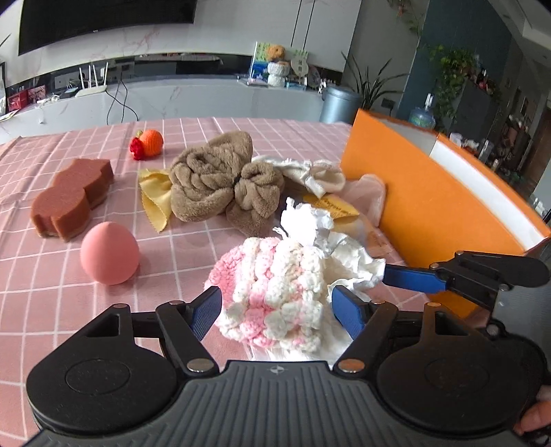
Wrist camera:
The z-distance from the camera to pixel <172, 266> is 22 cm.
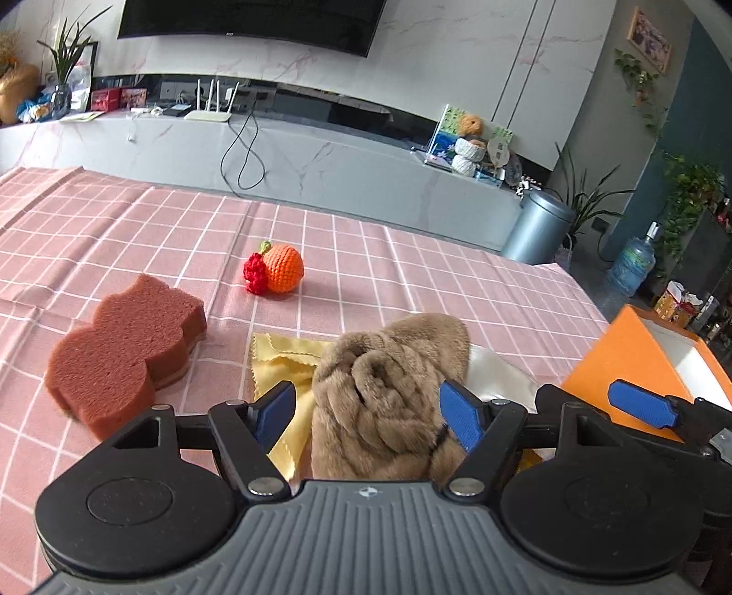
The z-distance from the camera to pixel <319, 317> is 29 cm.
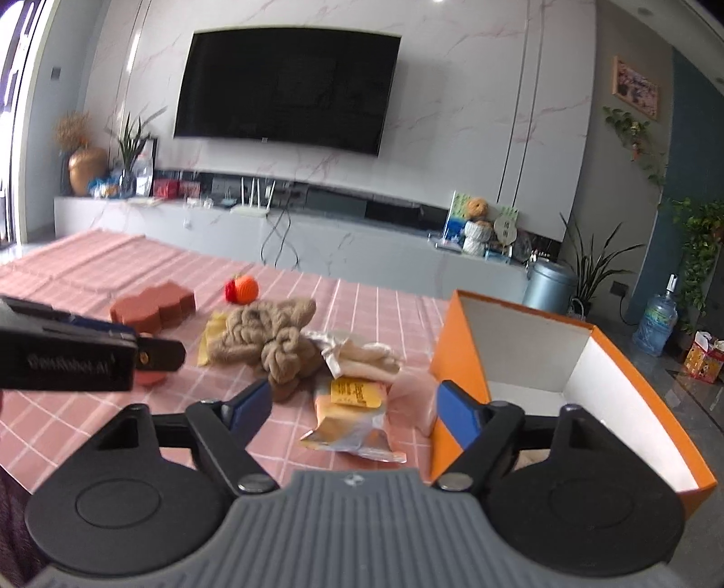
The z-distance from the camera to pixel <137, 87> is 157 cm.
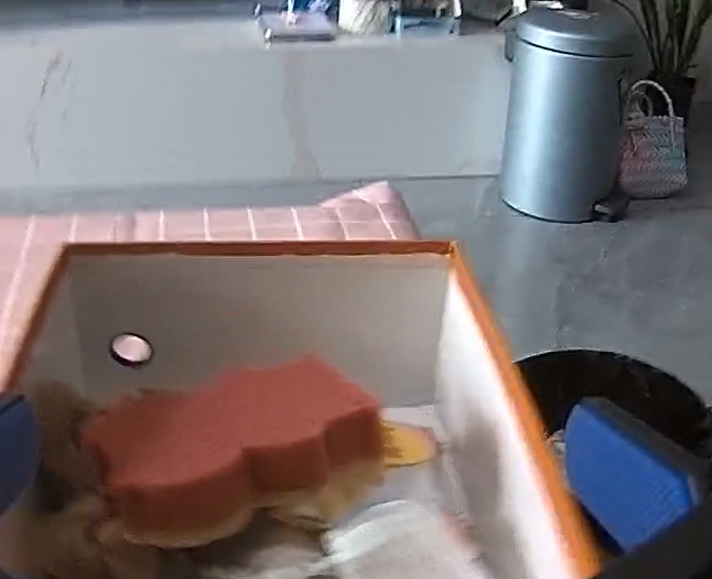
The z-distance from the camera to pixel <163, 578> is 33 cm.
